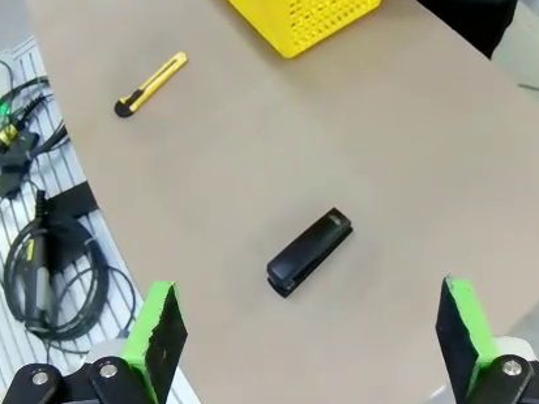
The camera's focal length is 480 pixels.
the stapler near (308, 250) longest dimension: 116 mm
breadth of the stapler near (308, 250): 41 mm
